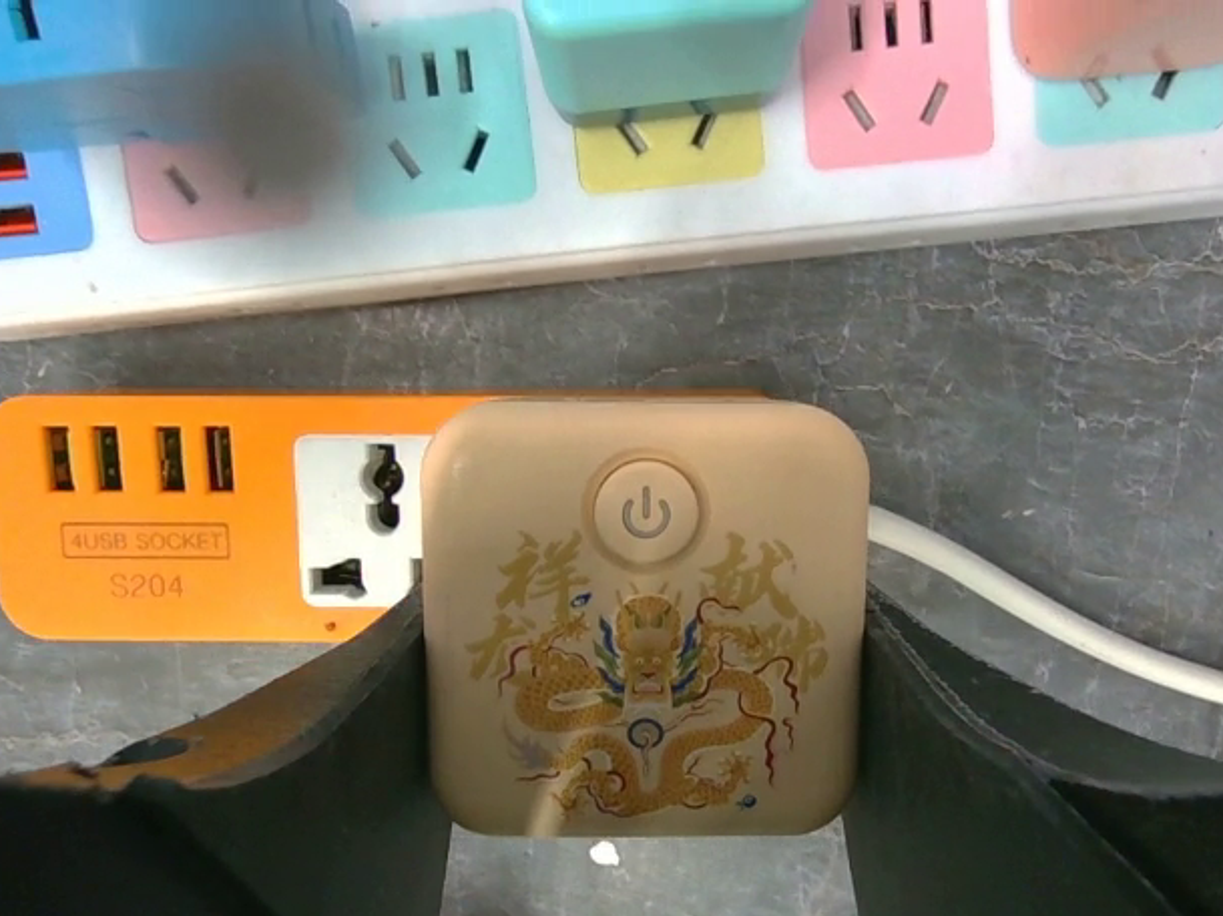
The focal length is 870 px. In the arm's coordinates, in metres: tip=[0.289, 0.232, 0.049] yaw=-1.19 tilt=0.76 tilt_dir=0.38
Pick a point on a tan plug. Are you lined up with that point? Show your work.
Tan plug: pixel (643, 605)
Where the gripper would land if lowered vertically: (649, 584)
Error right in the picture ≈ 0.000 m
Error up in the picture ≈ 0.008 m (measured parallel to the ground, though from here the point appears below the landing spot)
Picture right, in the arm's axes = (cos(yaw), sin(yaw)) = (cos(-1.19), sin(-1.19)) = (0.372, -0.928)
Picture up, in the arm's axes = (-sin(yaw), cos(yaw)) = (0.928, 0.372)
Move = error right × picture right + error up × picture up = 0.000 × (0.372, -0.928) + 0.008 × (0.928, 0.372) = (0.007, 0.003) m
New position = tip + move = (0.289, 0.232) + (0.007, 0.003) = (0.296, 0.235) m
Distance to move = √(0.007² + 0.003²) = 0.008 m
Lined up (within 0.02 m)? 0.008 < 0.02, so yes
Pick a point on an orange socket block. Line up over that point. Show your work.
Orange socket block: pixel (141, 531)
Where the gripper would land if lowered vertically: (649, 584)
Error right in the picture ≈ -0.098 m
Error up in the picture ≈ 0.007 m
Picture right, in the arm's axes = (cos(yaw), sin(yaw)) = (cos(-1.19), sin(-1.19)) = (0.372, -0.928)
Picture up, in the arm's axes = (-sin(yaw), cos(yaw)) = (0.928, 0.372)
Move = error right × picture right + error up × picture up = -0.098 × (0.372, -0.928) + 0.007 × (0.928, 0.372) = (-0.030, 0.094) m
New position = tip + move = (0.289, 0.232) + (-0.030, 0.094) = (0.259, 0.326) m
Distance to move = √((-0.030)² + 0.094²) = 0.099 m
Lined up already (within 0.02 m)? 0.099 ≥ 0.02, so no
